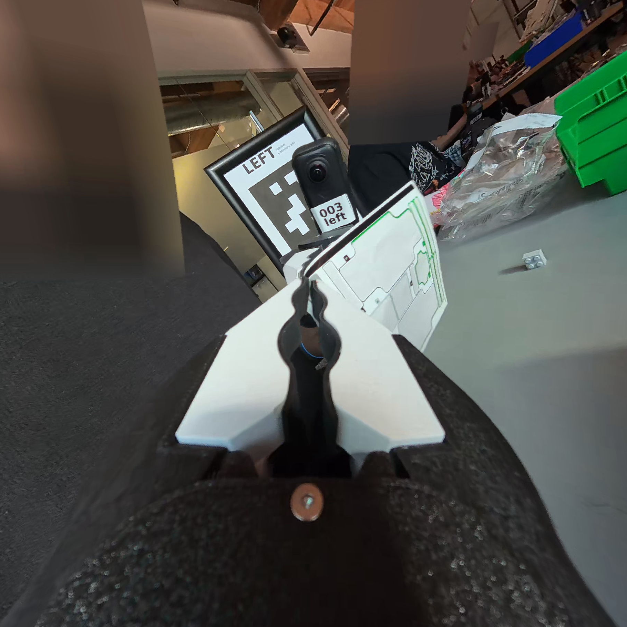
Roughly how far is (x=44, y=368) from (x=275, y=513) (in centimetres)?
20.8

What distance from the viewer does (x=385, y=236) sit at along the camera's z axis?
0.550 ft

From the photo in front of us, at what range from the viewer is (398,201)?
188 mm

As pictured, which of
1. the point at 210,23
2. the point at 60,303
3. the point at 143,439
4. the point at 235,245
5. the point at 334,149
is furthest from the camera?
the point at 210,23

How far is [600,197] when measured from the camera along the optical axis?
0.33 m

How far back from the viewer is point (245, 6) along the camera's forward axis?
3063 millimetres

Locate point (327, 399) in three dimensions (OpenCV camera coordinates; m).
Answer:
(0.004, 0.023, 0.073)

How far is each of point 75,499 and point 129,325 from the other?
0.12 m

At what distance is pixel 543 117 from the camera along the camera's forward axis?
1.321 feet

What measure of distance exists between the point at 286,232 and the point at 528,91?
2874 millimetres

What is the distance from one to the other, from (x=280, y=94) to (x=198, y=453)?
14.123 ft

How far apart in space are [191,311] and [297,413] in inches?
5.46

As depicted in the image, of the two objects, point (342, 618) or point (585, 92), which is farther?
point (585, 92)

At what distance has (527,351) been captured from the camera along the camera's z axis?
0.23 metres

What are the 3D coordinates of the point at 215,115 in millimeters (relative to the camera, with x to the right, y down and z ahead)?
(-1175, -2372, 3281)

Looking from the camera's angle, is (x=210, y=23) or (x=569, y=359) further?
(x=210, y=23)

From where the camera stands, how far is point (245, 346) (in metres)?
0.09

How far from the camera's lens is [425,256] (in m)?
0.19

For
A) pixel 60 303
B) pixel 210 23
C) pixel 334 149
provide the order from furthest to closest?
pixel 210 23 → pixel 334 149 → pixel 60 303

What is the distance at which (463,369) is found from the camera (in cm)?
26.1

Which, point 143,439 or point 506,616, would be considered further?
point 143,439

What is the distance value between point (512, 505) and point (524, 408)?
187mm

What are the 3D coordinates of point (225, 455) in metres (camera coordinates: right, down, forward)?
(-0.019, 0.031, 0.062)
